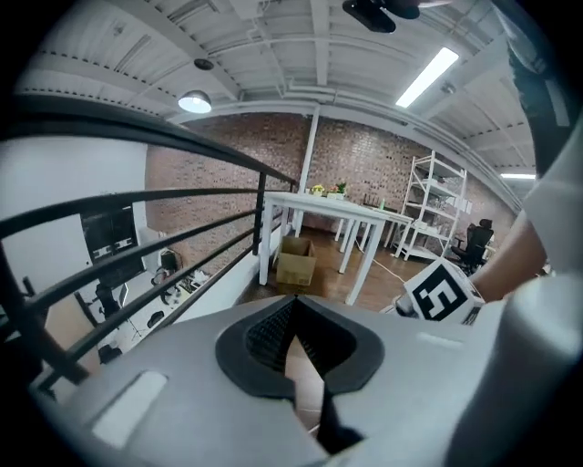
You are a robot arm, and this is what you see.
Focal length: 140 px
Based on this photo, what's the distance between the cardboard box at [296, 261] and the spot at [181, 162]? I need it in feet. Write "absent" for anything that's not in the picture.
=> 12.8 feet.
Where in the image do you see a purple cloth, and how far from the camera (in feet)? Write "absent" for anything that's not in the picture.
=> absent
Range to the spot at [277, 128]? I need it in feet.
=> 7.5 feet.
The spot at [361, 169] or the white table at [337, 209], farther from camera? Write "absent" for anything that's not in the picture.
=> The spot at [361, 169].
